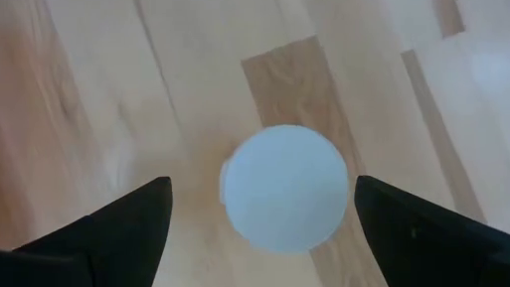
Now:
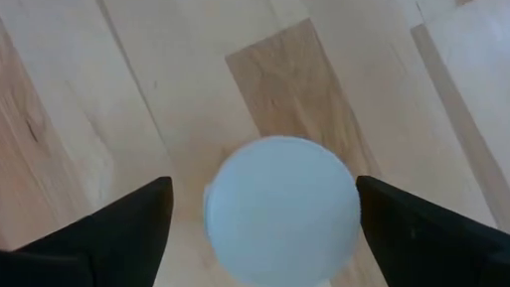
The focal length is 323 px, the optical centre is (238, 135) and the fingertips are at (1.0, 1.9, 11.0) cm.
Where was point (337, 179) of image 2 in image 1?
[333, 165]
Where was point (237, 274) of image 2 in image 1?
[245, 235]
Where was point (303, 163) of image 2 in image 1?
[305, 149]
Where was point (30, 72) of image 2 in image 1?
[68, 56]
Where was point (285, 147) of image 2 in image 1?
[292, 135]
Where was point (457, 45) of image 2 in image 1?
[440, 71]
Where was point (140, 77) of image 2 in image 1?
[166, 74]
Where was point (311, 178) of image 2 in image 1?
[311, 162]
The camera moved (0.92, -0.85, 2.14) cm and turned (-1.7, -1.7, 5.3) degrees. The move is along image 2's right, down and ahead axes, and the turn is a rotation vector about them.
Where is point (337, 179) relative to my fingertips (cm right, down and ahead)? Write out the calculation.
Match in image 1: (333, 165)
Lens distortion: small
With the camera's turn undone = (333, 165) rotated by (1.7, 1.7, -5.3) degrees = (345, 146)
Shift in y = 146 - 179 = -33 px
Pixels from centre = 146 - 135 = 11 px
Depth = (focal length * move down - pixels from centre * move ahead) / shift = (323 * (-0.85) - 11 * 2.14) / (-33) = (-274.55 - 23.54) / (-33) = -298.09 / (-33) = 9.0 cm
Right of the camera = (x - centre x) * depth / focal length = (337 - 238) * 9.0 / 323 = 2.8 cm
Down from the camera = (y - centre y) * depth / focal length = (179 - 135) * 9.0 / 323 = 1.2 cm
From the fingertips = (right, down, depth) - fingertips = (2.8, 1.2, 9.0) - (1.0, 1.9, 11.0) = (1.8, -0.7, -2.0) cm
Between the fingers? maybe
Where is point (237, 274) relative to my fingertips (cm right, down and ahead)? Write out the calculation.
Match in image 1: (245, 235)
Lens distortion: small
With the camera's turn undone = (245, 235) rotated by (1.7, 1.7, -5.3) degrees = (263, 223)
Shift in y = 223 - 274 = -51 px
Pixels from centre = 223 - 135 = 88 px
Depth = (focal length * move down - pixels from centre * move ahead) / shift = (323 * (-0.85) - 88 * 2.14) / (-51) = (-274.55 - 188.32) / (-51) = -462.87 / (-51) = 9.1 cm
Right of the camera = (x - centre x) * depth / focal length = (237 - 238) * 9.1 / 323 = 0.0 cm
Down from the camera = (y - centre y) * depth / focal length = (274 - 135) * 9.1 / 323 = 3.9 cm
From the fingertips = (right, down, depth) - fingertips = (0.0, 3.9, 9.1) - (1.0, 1.9, 11.0) = (-1.0, 2.0, -1.9) cm
Between the fingers? maybe
